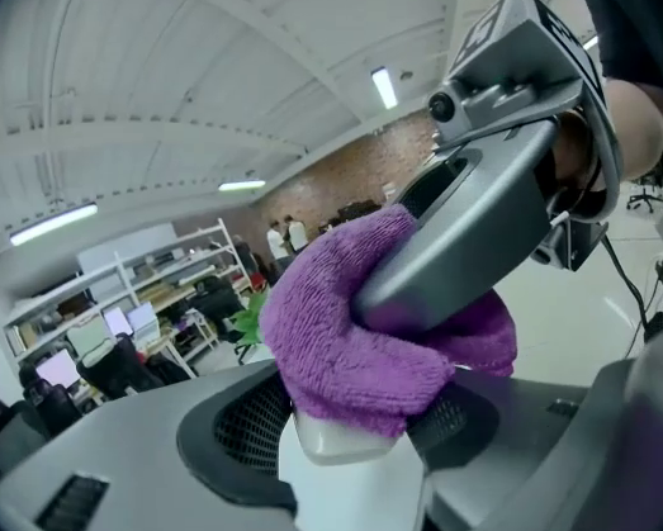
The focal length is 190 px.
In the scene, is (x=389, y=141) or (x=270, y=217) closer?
(x=389, y=141)

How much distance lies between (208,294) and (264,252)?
3854mm

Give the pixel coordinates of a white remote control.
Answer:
(344, 440)

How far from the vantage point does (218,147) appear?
8.451ft

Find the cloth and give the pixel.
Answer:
[358, 333]

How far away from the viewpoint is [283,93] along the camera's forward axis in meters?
2.00

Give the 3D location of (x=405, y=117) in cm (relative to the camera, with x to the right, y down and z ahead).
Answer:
(143.2, -296.4, 307.7)

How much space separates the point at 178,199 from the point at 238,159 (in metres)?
1.47

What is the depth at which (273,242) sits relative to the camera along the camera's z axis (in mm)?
4085

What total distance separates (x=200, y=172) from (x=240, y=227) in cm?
213.1

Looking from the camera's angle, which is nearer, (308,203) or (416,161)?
(416,161)

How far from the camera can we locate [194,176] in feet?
9.94

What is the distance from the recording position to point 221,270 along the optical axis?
11.131 feet

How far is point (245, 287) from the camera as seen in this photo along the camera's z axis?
3651 millimetres

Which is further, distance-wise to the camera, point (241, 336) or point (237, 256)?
point (237, 256)

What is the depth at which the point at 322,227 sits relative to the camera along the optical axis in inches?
178.67

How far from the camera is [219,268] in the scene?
3.54m

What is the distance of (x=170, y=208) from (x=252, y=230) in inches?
96.49

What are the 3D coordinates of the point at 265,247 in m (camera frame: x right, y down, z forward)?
(-1.907, -0.508, 5.414)
